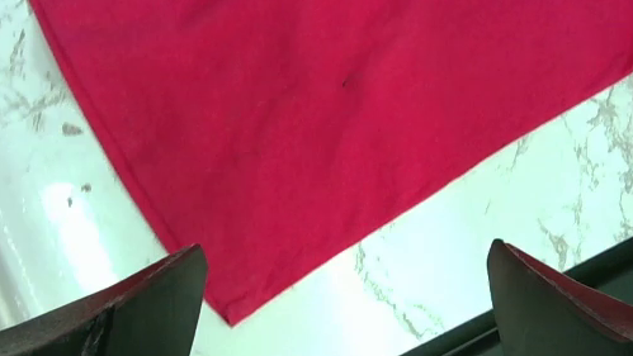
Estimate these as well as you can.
The red cloth located at x=287, y=60 left of the gripper? (yes/no)
=> yes
Quick check: fingertips to the red cloth located at x=287, y=60, along the approach axis, how far in centimeters?
=> 18.8 centimetres from the fingertips.
